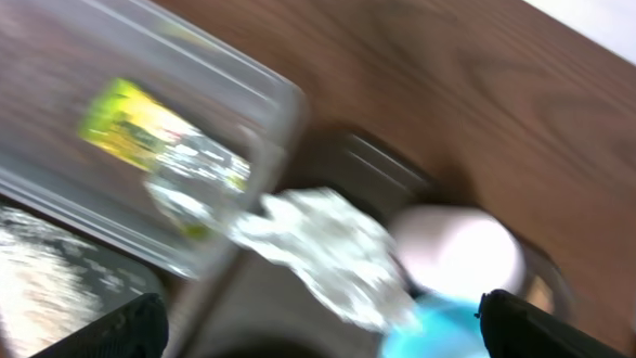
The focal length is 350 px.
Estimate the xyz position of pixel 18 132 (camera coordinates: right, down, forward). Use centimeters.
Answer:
(-23.5, -3.6, 27.7)

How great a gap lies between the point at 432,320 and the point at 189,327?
19.6 centimetres

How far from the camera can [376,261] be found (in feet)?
0.938

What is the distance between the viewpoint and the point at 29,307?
257 mm

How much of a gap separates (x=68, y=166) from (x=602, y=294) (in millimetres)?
505

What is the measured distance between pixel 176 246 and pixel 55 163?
115 millimetres

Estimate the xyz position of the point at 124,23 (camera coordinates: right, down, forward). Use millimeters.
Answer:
(-167, -134, 304)

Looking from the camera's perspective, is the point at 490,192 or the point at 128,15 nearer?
the point at 128,15

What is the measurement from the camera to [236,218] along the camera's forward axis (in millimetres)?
292

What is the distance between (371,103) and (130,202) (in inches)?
8.88

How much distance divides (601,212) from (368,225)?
26.3 cm

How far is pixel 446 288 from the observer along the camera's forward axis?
0.248 meters

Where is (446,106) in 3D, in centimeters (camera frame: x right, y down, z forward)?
(12.7, -7.1, 34.6)

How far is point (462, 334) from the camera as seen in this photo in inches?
10.20

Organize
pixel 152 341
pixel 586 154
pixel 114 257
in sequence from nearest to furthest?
pixel 152 341 < pixel 114 257 < pixel 586 154

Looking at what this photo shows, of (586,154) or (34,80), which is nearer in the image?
(34,80)

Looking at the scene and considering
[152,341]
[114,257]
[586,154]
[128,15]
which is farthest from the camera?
[586,154]

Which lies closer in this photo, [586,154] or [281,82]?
[281,82]

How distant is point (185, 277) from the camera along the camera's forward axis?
28.2 cm

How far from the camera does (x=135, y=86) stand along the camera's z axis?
0.298 metres

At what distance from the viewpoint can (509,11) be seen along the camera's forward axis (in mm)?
376

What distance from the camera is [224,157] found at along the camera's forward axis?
0.979 feet

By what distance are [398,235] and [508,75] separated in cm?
21.3
